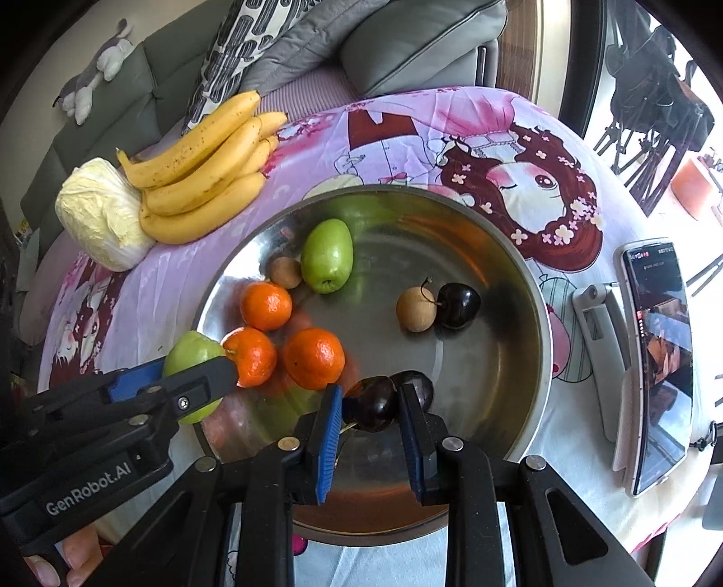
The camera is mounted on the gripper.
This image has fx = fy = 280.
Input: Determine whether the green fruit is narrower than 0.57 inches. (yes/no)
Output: no
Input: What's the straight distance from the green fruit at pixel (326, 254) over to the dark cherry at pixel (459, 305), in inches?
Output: around 3.5 inches
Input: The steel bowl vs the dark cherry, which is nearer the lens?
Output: the steel bowl
